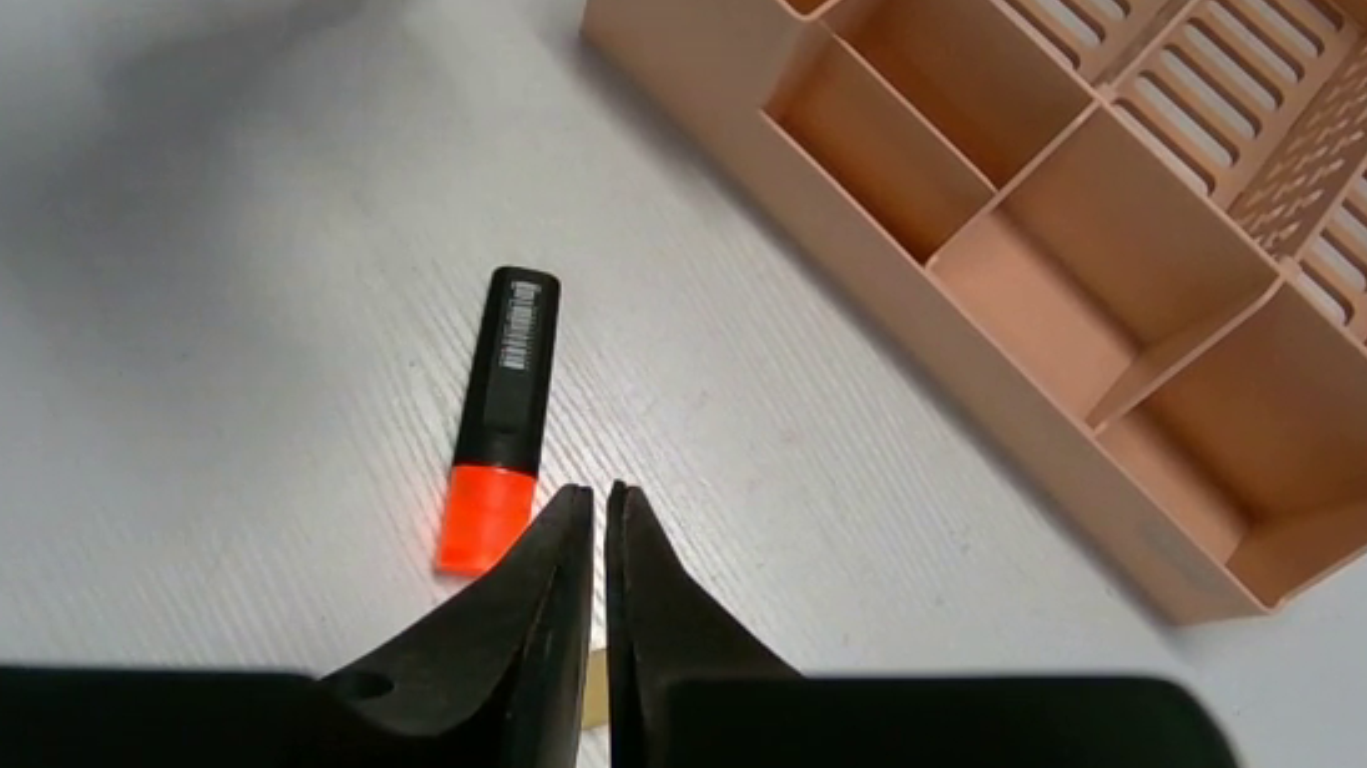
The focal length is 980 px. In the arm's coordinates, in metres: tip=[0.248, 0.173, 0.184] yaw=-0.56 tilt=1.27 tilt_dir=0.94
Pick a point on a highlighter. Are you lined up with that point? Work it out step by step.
Highlighter: pixel (495, 455)
Where the gripper would land if it went straight down: (502, 646)
Offset right in the image ≈ -0.007 m
Offset up in the image ≈ 0.056 m
Image right, in the arm's axes = (cos(yaw), sin(yaw)) = (cos(-0.56), sin(-0.56)) = (0.847, -0.531)
Image up, in the arm's axes = (-sin(yaw), cos(yaw)) = (0.531, 0.847)
Move = offset right × image right + offset up × image up = -0.007 × (0.847, -0.531) + 0.056 × (0.531, 0.847) = (0.024, 0.051) m
New position = tip + move = (0.248, 0.173) + (0.024, 0.051) = (0.272, 0.224) m
Length of the move = √(0.024² + 0.051²) = 0.056 m
Lined up (within 0.02 m)? 0.056 ≥ 0.02, so no
